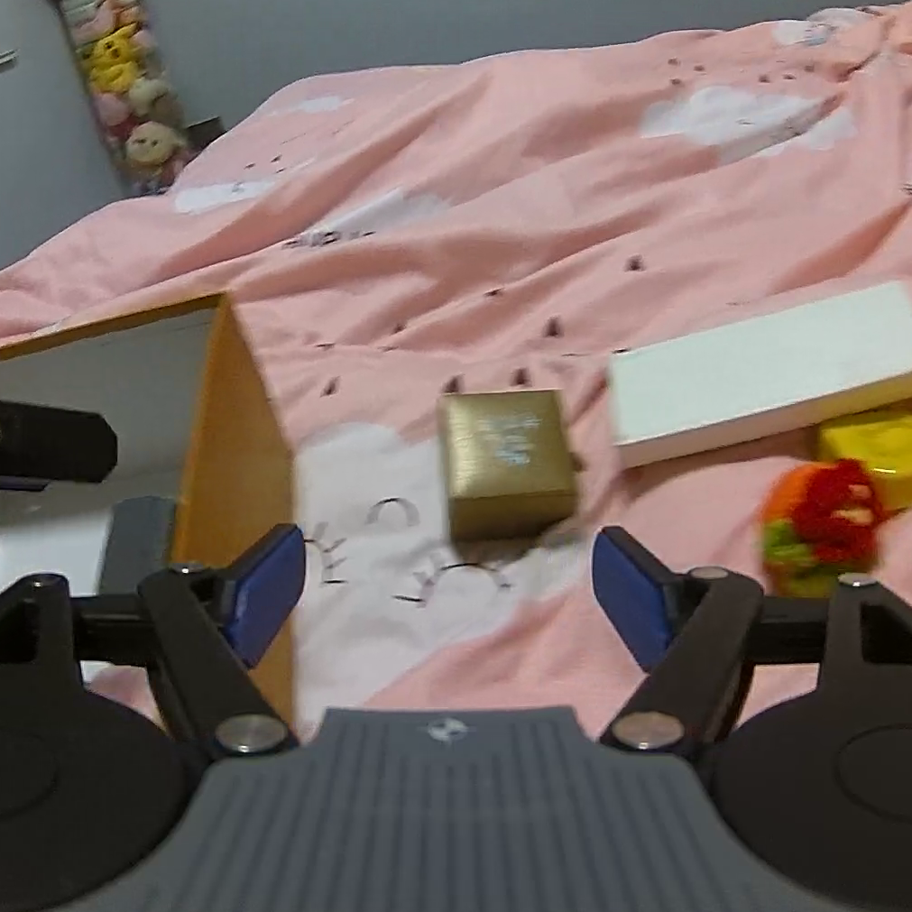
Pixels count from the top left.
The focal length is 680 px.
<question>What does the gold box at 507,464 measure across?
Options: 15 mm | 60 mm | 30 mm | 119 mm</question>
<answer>60 mm</answer>
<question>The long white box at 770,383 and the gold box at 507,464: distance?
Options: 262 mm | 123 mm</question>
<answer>123 mm</answer>
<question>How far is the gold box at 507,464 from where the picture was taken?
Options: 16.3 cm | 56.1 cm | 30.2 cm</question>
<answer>30.2 cm</answer>
